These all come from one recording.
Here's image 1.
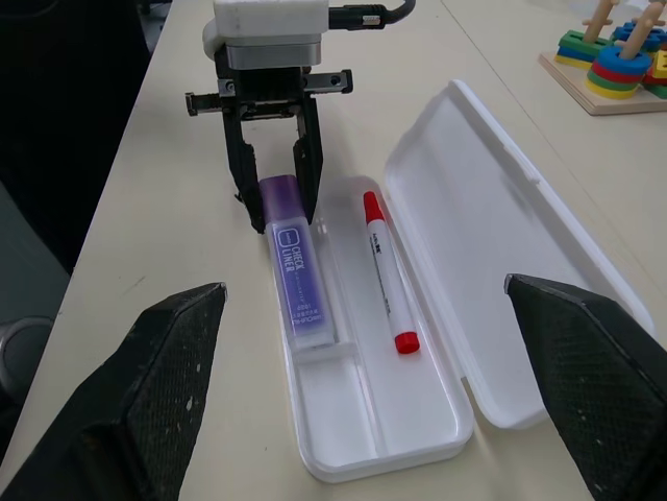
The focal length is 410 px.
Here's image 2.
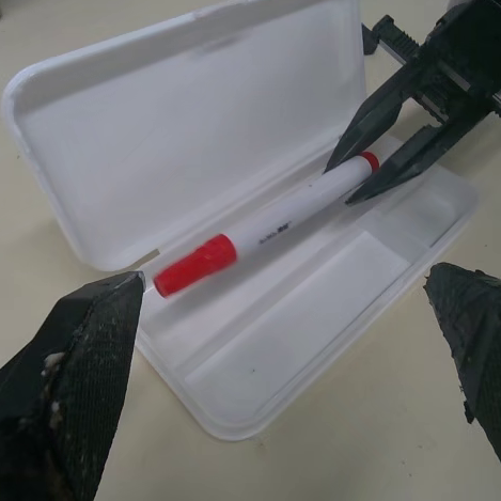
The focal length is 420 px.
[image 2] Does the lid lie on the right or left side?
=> left
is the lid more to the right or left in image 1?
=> right
